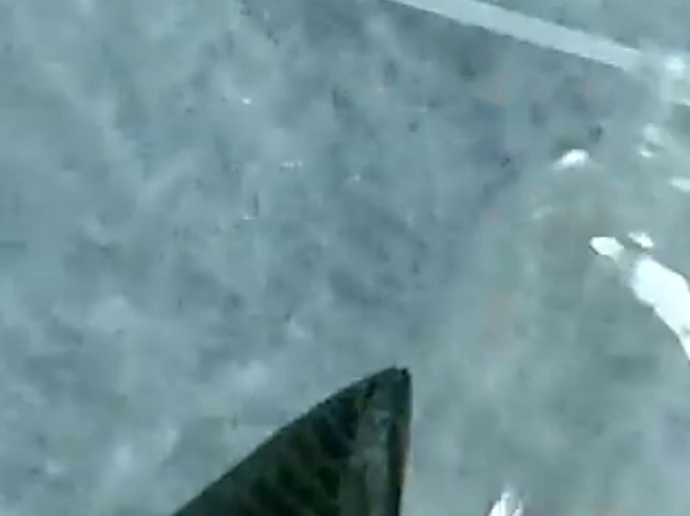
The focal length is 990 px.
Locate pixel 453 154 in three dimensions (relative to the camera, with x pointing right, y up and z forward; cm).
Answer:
(1.5, 1.5, 13.9)

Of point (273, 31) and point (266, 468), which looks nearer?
point (266, 468)

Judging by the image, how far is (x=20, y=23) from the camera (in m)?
0.14

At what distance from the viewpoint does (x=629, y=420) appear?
144 millimetres

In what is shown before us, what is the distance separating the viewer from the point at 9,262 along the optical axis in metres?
0.15

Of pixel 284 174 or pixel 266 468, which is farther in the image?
pixel 284 174

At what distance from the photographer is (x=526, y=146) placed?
0.451ft

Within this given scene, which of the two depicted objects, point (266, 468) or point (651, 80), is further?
point (651, 80)

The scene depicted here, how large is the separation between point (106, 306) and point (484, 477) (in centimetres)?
6.1

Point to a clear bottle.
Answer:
(572, 350)

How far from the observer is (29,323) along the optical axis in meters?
0.16

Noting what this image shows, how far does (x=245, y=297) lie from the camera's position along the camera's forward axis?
14.9cm

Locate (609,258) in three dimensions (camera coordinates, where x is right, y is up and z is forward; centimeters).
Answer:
(3.8, 0.0, 13.9)

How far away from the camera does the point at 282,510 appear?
0.10 metres

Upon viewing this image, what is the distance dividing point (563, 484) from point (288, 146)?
6.5cm

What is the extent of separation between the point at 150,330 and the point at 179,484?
25 mm

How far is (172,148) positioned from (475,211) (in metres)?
0.04

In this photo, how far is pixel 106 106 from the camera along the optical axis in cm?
14.6
